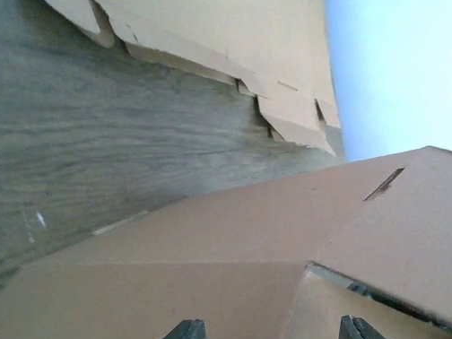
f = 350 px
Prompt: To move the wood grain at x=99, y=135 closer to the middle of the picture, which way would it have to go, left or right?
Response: Right

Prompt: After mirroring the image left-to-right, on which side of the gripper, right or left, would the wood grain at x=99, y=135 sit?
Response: Right

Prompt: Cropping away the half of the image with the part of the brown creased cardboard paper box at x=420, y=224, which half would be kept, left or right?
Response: Left

